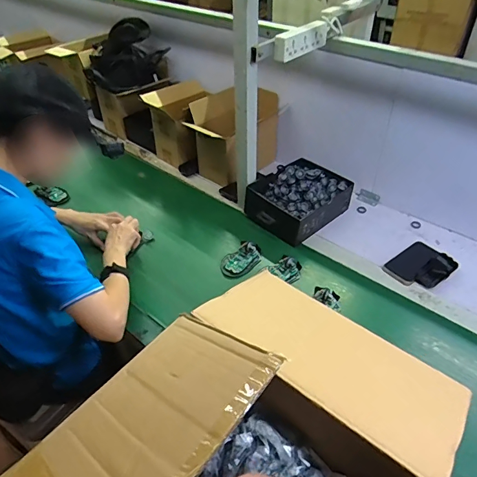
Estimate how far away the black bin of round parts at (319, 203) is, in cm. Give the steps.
Edges: (257, 225), (333, 172)
Physical span ~ 24.6 cm
Span in pixels = sqrt((333 - 257)**2 + (225 - 172)**2) = 93 px
Focal length ~ 400 px
Distance = focal length * physical span / span in pixels = 400 * 24.6 / 93 = 105.8 cm
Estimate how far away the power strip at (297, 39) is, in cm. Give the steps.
Edges: (273, 52), (328, 30)
Physical span ~ 13.8 cm
Span in pixels = sqrt((328 - 273)**2 + (52 - 30)**2) = 59 px
Distance = focal length * physical span / span in pixels = 400 * 13.8 / 59 = 93.6 cm
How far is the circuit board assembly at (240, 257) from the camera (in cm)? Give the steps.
Edges: (223, 275), (258, 246)
Physical span ~ 11.0 cm
Span in pixels = sqrt((258 - 223)**2 + (275 - 246)**2) = 45 px
Distance = focal length * physical span / span in pixels = 400 * 11.0 / 45 = 97.8 cm
